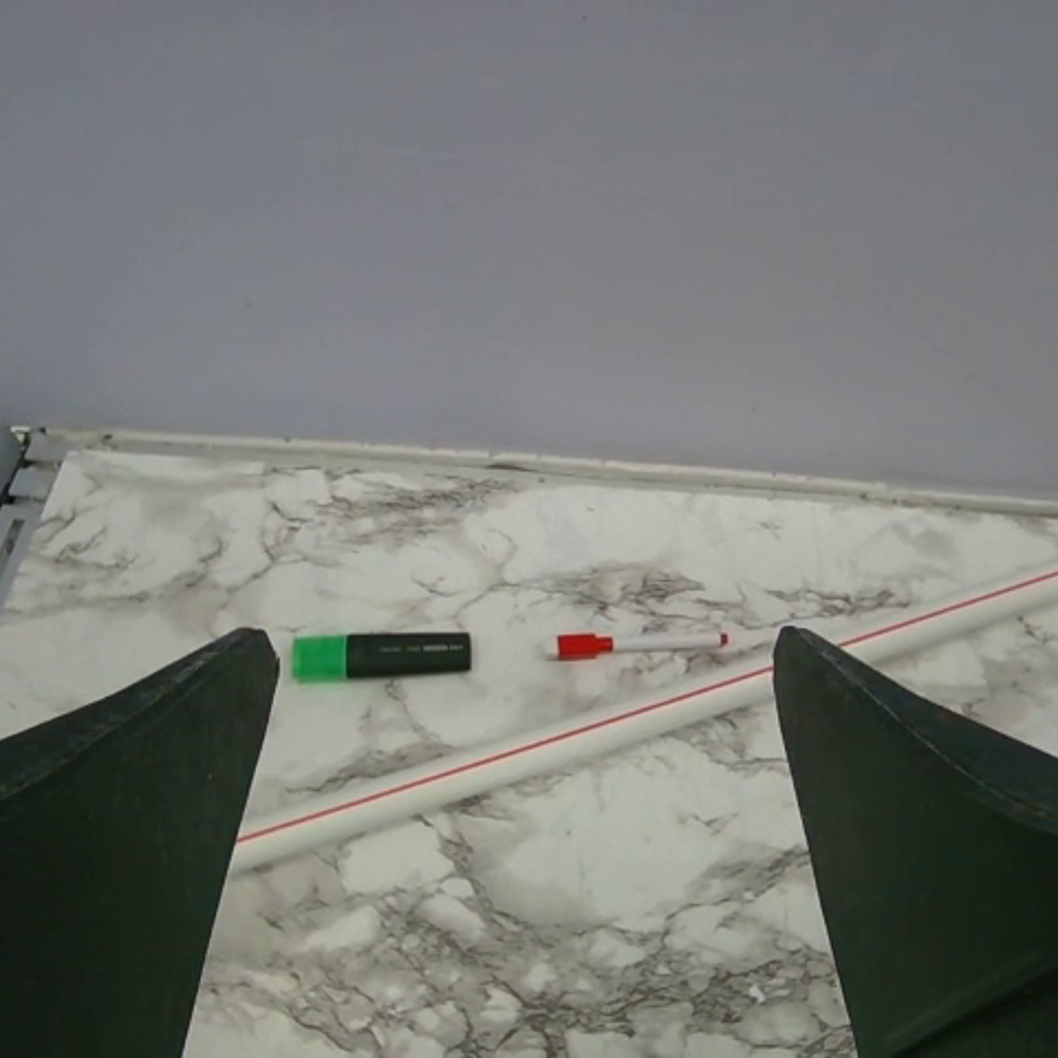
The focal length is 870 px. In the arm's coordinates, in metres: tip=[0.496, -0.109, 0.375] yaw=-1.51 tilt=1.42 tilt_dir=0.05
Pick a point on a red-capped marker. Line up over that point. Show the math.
Red-capped marker: at (583, 644)
Where the gripper would land: (515, 929)
Error right in the picture ≈ 0.036 m
Error up in the picture ≈ 0.157 m
Picture right, in the arm's axes = (cos(yaw), sin(yaw)) = (cos(-1.51), sin(-1.51)) = (0.061, -0.998)
Picture up, in the arm's axes = (-sin(yaw), cos(yaw)) = (0.998, 0.061)
Move = error right * picture right + error up * picture up = 0.036 * (0.061, -0.998) + 0.157 * (0.998, 0.061) = (0.159, -0.026) m
Goal = tip + move = (0.496, -0.109) + (0.159, -0.026) = (0.655, -0.135) m
Length of the move = sqrt(0.159^2 + (-0.026)^2) = 0.161 m
Lined up before moving (within 0.02 m)? 0.161 >= 0.02, so no
